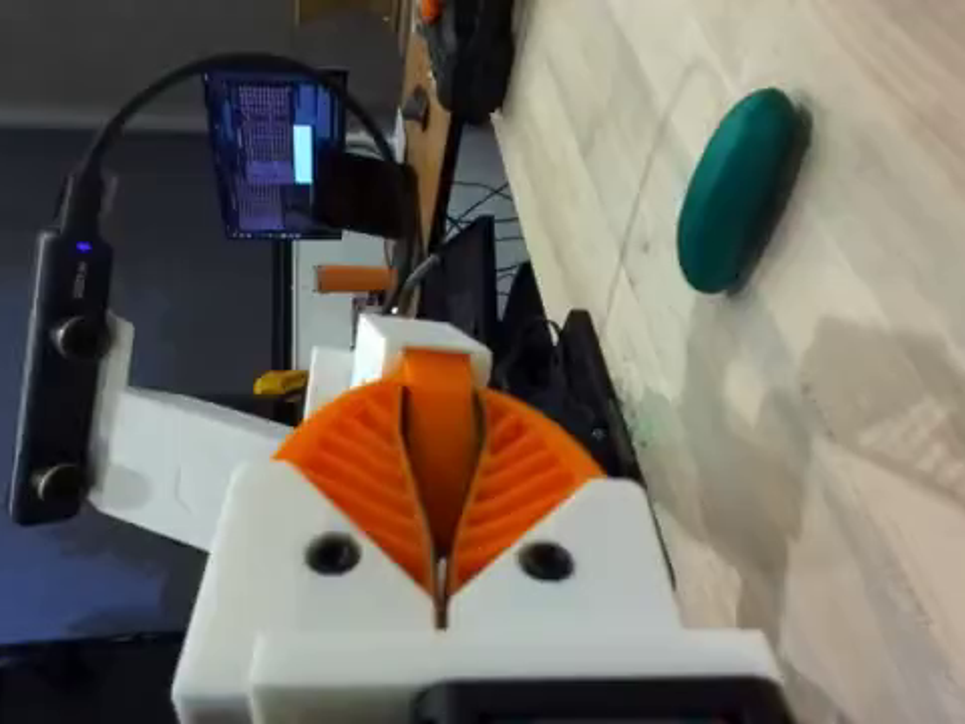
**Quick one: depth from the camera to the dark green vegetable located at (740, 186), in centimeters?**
Approx. 29.7 cm

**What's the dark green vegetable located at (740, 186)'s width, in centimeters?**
Approx. 4.1 cm

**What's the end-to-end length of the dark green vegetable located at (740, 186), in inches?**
Approx. 3.4 in

